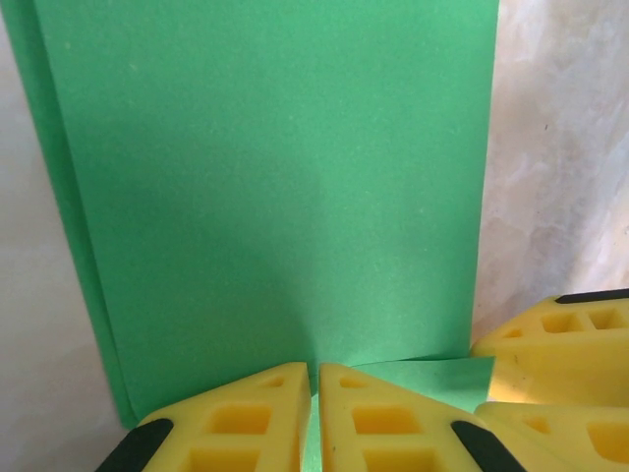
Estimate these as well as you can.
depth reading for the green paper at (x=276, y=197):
7.6 cm
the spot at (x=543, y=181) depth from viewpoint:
13.6 cm
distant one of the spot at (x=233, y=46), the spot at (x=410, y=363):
the spot at (x=410, y=363)
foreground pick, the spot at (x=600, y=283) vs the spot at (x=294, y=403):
the spot at (x=294, y=403)
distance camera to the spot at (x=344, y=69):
7.7 cm
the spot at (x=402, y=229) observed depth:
9.8 cm
